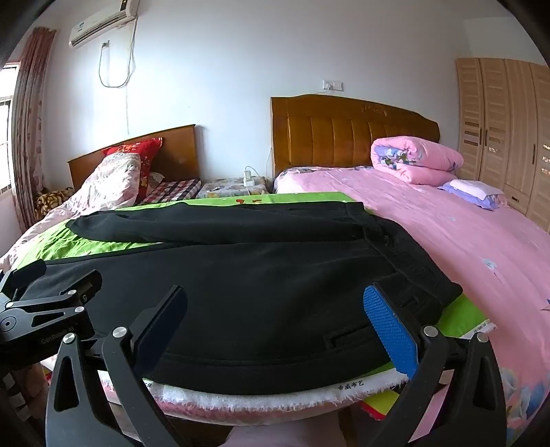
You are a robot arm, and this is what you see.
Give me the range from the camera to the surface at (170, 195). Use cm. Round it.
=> ~130 centimeters
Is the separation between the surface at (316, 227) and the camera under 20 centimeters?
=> Nope
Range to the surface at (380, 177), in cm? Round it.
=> ~128 centimeters
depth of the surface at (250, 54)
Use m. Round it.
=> ~1.27 meters
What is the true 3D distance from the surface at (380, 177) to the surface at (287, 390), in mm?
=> ~1419 millimeters
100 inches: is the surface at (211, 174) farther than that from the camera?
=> Nope
